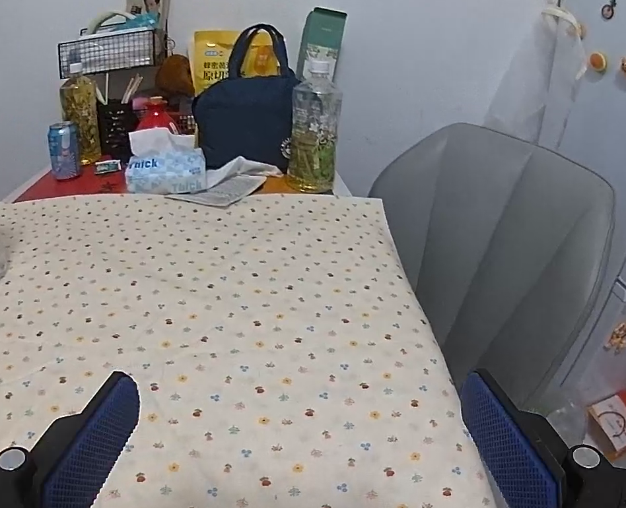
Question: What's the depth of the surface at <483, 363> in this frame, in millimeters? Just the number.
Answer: 657

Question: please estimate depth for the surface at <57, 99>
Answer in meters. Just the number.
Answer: 0.920

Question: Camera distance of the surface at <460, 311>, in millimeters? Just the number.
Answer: 723

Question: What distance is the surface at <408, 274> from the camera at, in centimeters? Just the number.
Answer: 78.2

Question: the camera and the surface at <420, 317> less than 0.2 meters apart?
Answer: No

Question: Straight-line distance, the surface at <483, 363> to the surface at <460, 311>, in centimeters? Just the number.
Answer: 11.0

